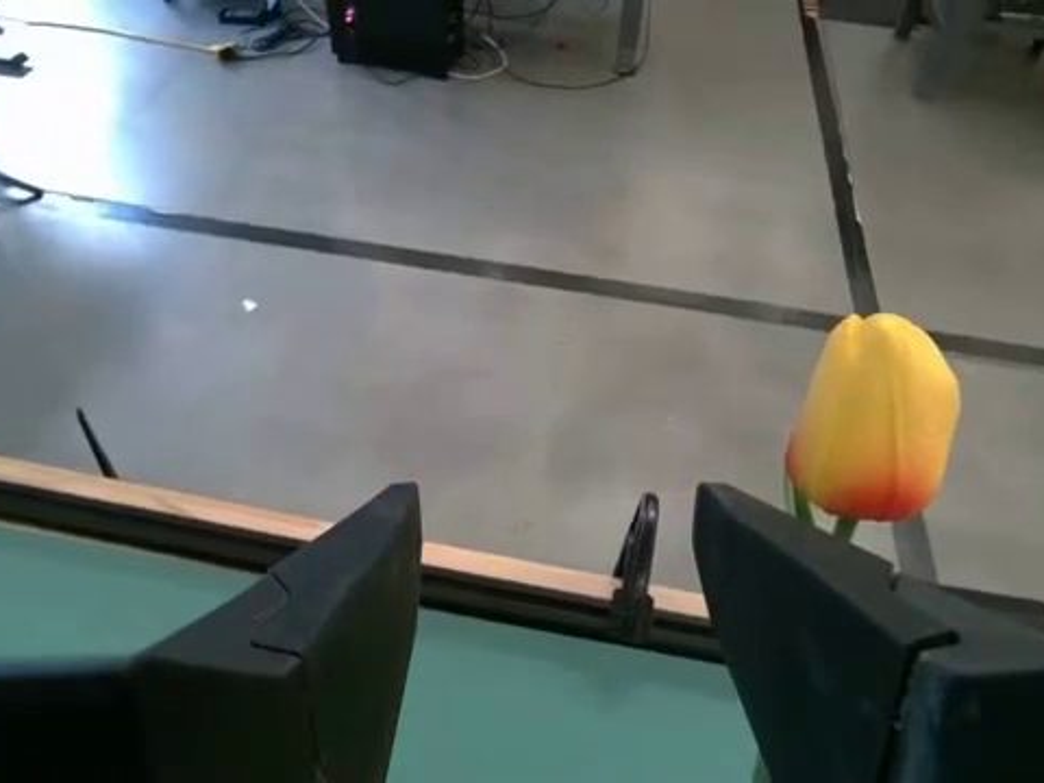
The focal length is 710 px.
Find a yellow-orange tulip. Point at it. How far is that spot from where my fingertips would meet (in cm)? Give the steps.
Where the fingertips would meet: at (576, 512), depth ≈ 10.9 cm
Yellow-orange tulip: at (877, 420), depth ≈ 14.6 cm
Ahead = object depth - fingertip depth = 14.6 - 10.9 = 3.7 cm
Right of the fingertips ≈ 6.6 cm
Down from the fingertips ≈ -1.3 cm
Total distance = √(ahead² + right² + down²) = √(3.7² + 6.6² + (-1.3)²) = 7.7 cm
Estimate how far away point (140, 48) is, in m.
2.755
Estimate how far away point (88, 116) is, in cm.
242.1
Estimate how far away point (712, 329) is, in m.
1.863
